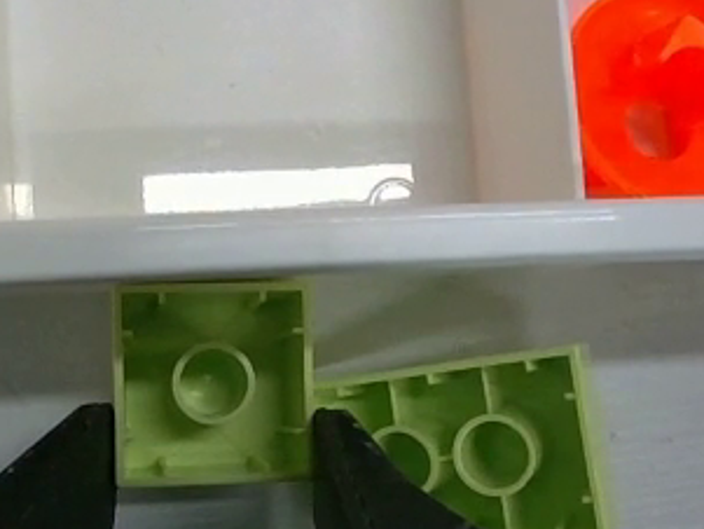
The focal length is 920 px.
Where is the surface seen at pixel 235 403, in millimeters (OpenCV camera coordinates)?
(-19, 22, 143)

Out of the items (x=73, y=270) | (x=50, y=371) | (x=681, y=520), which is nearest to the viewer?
(x=73, y=270)

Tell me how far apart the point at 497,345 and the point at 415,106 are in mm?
48

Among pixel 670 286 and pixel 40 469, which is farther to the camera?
pixel 670 286

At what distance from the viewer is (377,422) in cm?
15.3

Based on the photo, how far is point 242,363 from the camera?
0.470 feet

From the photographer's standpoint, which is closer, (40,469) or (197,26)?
(40,469)

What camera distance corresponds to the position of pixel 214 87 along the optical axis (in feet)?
0.552

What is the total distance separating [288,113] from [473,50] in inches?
1.44

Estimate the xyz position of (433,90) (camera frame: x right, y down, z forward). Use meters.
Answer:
(0.015, -0.033, 0.178)

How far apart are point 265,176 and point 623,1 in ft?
0.229

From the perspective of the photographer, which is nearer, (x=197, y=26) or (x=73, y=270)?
(x=73, y=270)

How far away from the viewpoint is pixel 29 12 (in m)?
0.162

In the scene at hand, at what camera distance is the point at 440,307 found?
6.93 inches

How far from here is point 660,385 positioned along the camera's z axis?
0.184 m

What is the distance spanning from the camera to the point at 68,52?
0.163 meters

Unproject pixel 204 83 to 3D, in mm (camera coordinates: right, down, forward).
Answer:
(-27, -33, 168)

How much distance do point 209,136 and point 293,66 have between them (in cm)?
2.1

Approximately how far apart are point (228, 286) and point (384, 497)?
0.053 metres

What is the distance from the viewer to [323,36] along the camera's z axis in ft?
0.573

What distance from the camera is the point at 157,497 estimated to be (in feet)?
0.520

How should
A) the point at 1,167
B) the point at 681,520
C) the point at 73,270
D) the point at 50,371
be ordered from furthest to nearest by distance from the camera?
the point at 681,520, the point at 50,371, the point at 1,167, the point at 73,270
